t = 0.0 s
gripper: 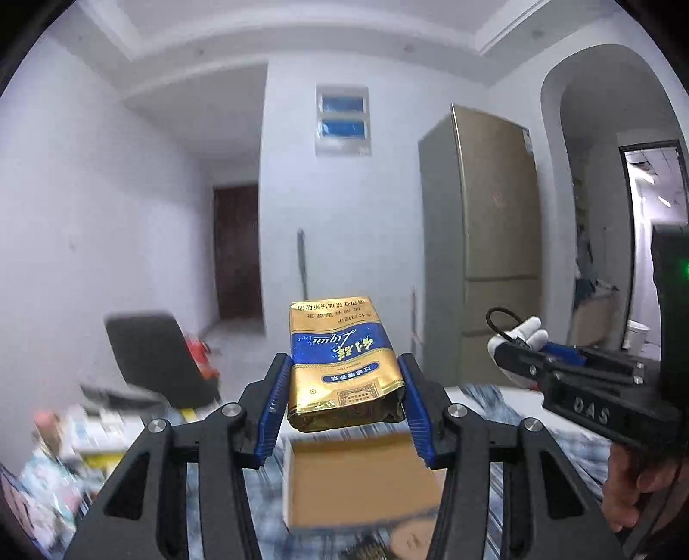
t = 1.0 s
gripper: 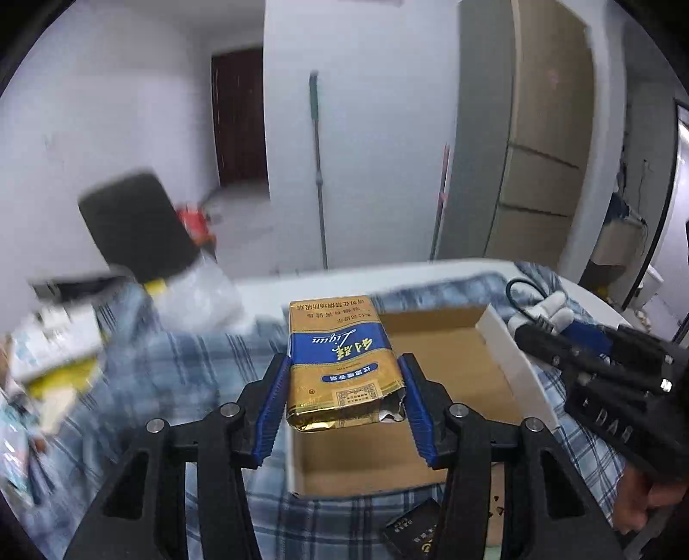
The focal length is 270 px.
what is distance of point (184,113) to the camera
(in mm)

2128 mm

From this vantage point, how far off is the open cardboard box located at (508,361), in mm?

256 mm

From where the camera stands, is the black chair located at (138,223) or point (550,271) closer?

Point (550,271)

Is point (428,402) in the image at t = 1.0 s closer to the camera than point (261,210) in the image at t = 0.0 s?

Yes

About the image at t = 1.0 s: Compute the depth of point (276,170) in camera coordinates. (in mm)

1172 mm

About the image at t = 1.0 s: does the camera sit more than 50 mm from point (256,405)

Yes

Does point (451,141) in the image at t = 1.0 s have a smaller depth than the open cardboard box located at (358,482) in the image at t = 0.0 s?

No

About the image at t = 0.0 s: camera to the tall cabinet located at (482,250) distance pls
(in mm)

1061 mm

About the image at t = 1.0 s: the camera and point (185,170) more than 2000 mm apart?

Yes

